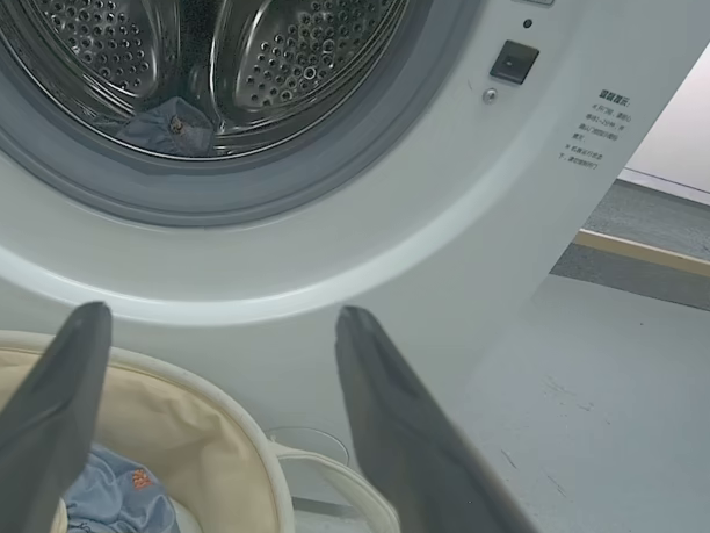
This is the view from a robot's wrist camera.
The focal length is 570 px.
Report the depth value at the spot at (536, 237). Approximately 428 millimeters.
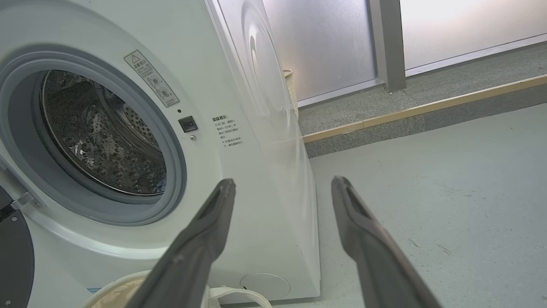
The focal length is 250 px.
Report the depth value at the spot at (212, 114). Approximately 336 millimeters.
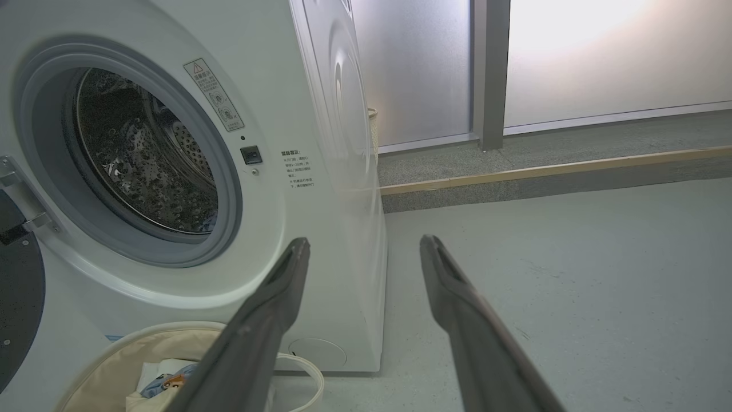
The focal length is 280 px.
Report the depth value at the spot at (311, 196). Approximately 351 millimeters.
